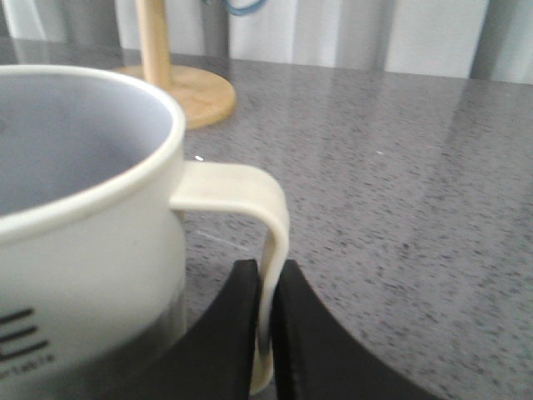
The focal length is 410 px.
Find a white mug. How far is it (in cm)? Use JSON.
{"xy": [82, 128], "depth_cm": 11.6}
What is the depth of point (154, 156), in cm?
8.2
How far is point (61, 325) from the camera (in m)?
0.074
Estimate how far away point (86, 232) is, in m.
0.070
